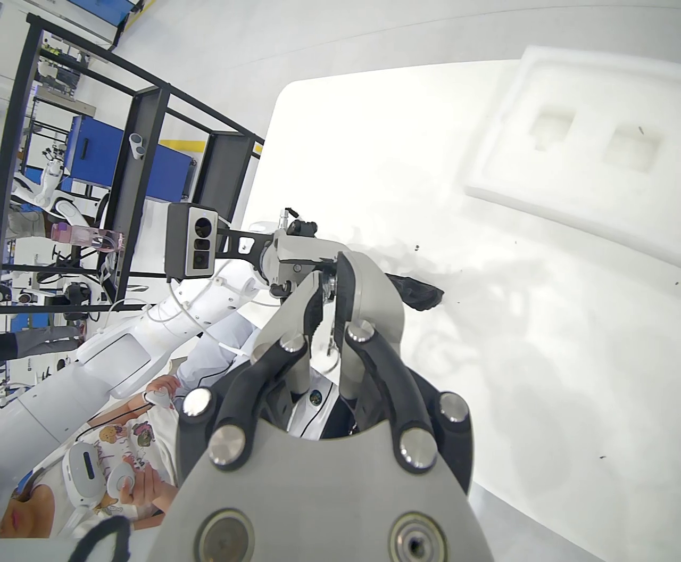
Question: quick q: the point at (x=288, y=392) farther from cam than the point at (x=92, y=454)? (Y/N)
Answer: N

Question: quick q: the point at (x=374, y=135) farther from cam than the point at (x=541, y=141)? (Y/N)
Answer: Y

Question: quick q: the point at (x=74, y=296) farther from cam than the point at (x=381, y=336)? (Y/N)
Answer: Y

Question: is the point at (x=349, y=168) closer than 11 inches to the camera
(Y/N)
Answer: N

Question: What is the distance between the point at (x=74, y=296) and the point at (x=381, y=336), measured point to point?
Answer: about 196.1 inches

Question: How far are the point at (x=92, y=454) and the point at (x=288, y=392) from each other?
Answer: about 34.6 inches

